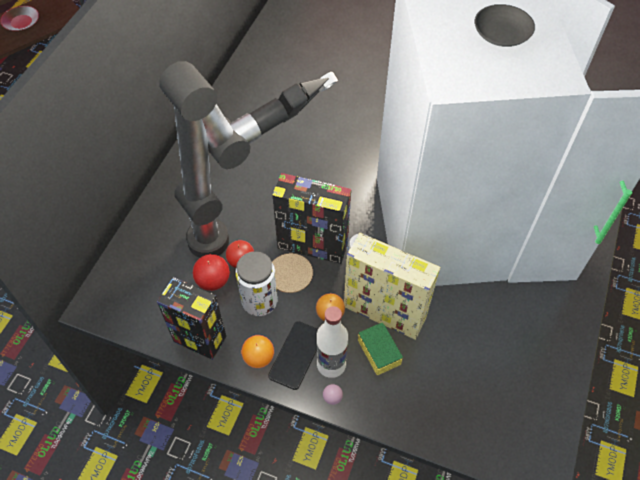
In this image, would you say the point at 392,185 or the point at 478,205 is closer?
the point at 478,205

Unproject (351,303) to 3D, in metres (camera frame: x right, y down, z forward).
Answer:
(0.068, 0.137, 1.497)

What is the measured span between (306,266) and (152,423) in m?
0.83

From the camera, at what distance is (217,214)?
149.1cm

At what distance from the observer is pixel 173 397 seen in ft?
6.91

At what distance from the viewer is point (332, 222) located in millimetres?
1458

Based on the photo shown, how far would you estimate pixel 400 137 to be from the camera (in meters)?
1.35

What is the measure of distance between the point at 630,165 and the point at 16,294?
1.23 meters

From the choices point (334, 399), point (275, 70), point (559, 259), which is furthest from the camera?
point (275, 70)

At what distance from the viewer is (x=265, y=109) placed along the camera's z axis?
1.40 meters

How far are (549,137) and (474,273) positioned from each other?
17.46 inches

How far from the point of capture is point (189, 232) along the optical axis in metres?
1.59

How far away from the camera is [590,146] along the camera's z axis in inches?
46.15

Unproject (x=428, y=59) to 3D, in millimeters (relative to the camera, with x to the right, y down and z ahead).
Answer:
(175, -290, 1120)

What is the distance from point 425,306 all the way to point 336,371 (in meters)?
0.23

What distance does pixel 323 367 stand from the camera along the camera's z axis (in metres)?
1.41

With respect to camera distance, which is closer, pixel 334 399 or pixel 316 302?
pixel 334 399

